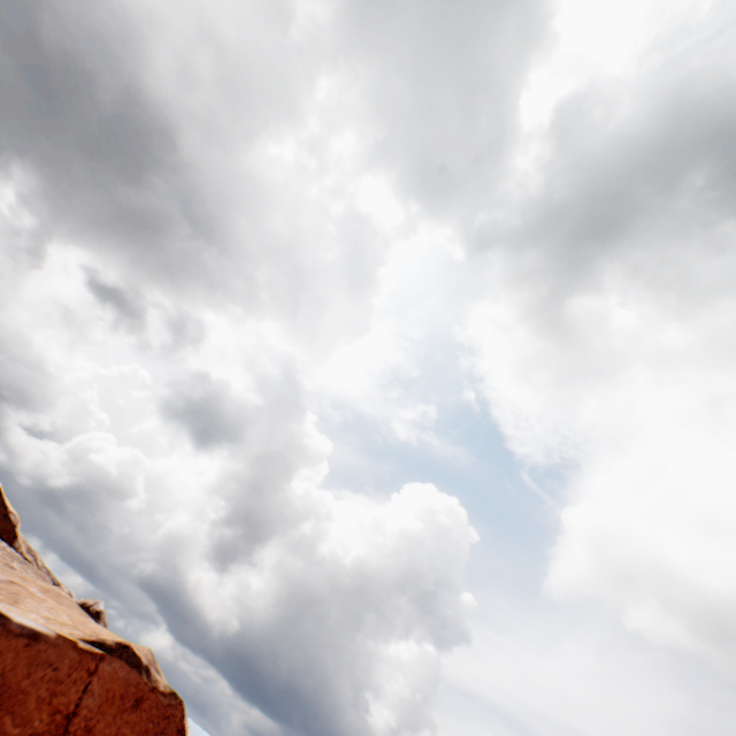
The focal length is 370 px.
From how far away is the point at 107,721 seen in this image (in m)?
11.2

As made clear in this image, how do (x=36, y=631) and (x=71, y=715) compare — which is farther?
(x=71, y=715)

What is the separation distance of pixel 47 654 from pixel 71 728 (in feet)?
8.64

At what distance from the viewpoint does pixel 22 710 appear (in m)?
9.39

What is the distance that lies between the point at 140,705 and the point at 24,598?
5.20 m

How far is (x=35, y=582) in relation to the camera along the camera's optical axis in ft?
46.4

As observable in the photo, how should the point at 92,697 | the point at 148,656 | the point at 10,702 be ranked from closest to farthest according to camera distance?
the point at 10,702 → the point at 92,697 → the point at 148,656

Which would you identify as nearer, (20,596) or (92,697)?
(92,697)

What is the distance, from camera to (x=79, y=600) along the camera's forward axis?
25812 millimetres

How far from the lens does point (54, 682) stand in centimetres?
995

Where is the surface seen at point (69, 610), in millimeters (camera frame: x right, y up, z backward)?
(-11404, -9250, -14062)

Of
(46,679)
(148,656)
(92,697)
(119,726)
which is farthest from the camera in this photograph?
(148,656)

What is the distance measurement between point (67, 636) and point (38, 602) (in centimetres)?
322

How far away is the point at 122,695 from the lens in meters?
11.7

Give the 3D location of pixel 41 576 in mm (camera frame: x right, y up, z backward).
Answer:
(-28115, -17999, -31734)

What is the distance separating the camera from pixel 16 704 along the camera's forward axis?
365 inches

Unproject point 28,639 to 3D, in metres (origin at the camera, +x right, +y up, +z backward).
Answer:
(-8.66, -6.93, -9.38)

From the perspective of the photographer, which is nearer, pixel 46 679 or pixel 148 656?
pixel 46 679

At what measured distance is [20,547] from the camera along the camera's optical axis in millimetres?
45062

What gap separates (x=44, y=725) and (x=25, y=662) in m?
2.12

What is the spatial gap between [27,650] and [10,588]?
149 inches

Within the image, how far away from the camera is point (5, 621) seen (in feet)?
29.6

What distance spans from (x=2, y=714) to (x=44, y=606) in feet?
12.1
